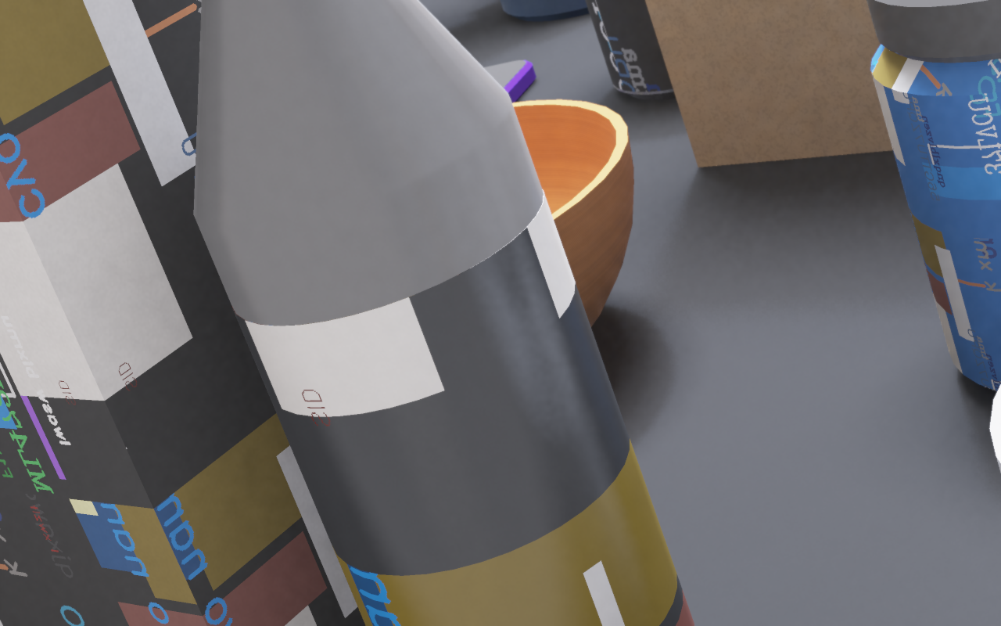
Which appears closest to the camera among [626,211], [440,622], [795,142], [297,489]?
[440,622]

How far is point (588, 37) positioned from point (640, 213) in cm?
21.7

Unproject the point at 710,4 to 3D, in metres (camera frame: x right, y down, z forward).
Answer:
(0.063, -0.093, 0.615)

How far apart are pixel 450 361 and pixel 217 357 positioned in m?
0.059

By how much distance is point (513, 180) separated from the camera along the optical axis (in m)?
0.334

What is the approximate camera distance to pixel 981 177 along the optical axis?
414 mm

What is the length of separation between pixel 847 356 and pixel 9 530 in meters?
0.206

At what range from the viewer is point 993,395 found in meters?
0.453

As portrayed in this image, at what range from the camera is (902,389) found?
47.0cm

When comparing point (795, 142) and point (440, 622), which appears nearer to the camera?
point (440, 622)

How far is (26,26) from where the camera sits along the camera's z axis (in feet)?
1.114

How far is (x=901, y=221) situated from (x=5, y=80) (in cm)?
29.2

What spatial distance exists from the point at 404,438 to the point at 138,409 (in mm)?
53

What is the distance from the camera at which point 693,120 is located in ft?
2.100

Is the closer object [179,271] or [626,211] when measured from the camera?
[179,271]

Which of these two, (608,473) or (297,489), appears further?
(297,489)

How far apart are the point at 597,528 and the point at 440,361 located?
44 mm

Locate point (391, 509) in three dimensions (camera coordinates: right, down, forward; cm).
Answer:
(-1.8, 3.3, 34.1)

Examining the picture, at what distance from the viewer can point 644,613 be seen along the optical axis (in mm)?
359

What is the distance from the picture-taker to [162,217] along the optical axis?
1.184 feet

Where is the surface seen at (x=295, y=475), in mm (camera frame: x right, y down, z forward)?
(-38, 31, 385)

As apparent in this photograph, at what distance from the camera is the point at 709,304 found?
0.549 metres

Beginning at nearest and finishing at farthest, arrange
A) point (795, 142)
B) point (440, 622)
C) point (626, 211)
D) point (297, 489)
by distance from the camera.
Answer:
point (440, 622) → point (297, 489) → point (626, 211) → point (795, 142)
